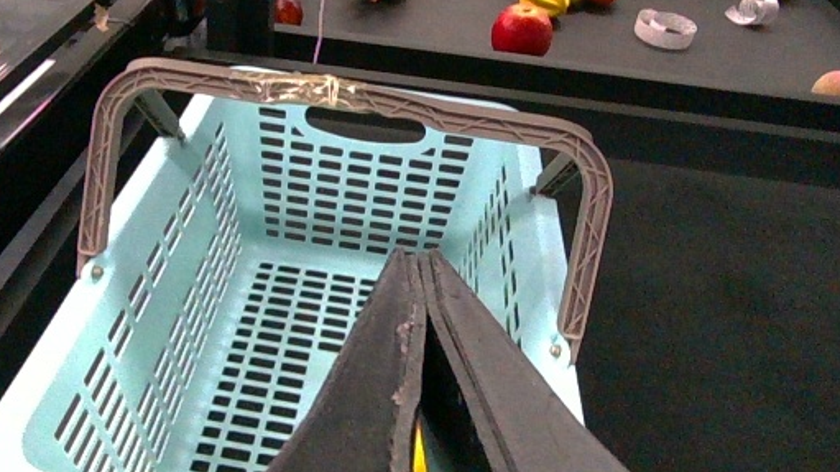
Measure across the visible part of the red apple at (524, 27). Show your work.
True size ≈ 9.4 cm
Opposite edges: (494, 24), (553, 31)
Apparent size = √((553 − 494)² + (31 − 24)²) = 59 px
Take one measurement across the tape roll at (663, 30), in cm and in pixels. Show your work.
True size ≈ 10.3 cm
Opposite edges: (635, 25), (695, 35)
Apparent size = √((695 − 635)² + (35 − 25)²) = 61 px
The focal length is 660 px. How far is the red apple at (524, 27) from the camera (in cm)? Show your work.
Distance from the camera = focal length × true size / apparent size = 660 × 9.4 / 59 = 105.2 cm
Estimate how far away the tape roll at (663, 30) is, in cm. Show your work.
Distance from the camera = focal length × true size / apparent size = 660 × 10.3 / 61 = 111.4 cm
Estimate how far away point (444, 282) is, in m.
0.086
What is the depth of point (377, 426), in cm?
6.5
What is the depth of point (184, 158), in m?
0.500
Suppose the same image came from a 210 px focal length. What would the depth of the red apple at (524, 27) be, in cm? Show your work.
Distance from the camera = focal length × true size / apparent size = 210 × 9.4 / 59 = 33.5 cm
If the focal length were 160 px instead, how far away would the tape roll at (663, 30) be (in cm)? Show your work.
Distance from the camera = focal length × true size / apparent size = 160 × 10.3 / 61 = 27.0 cm
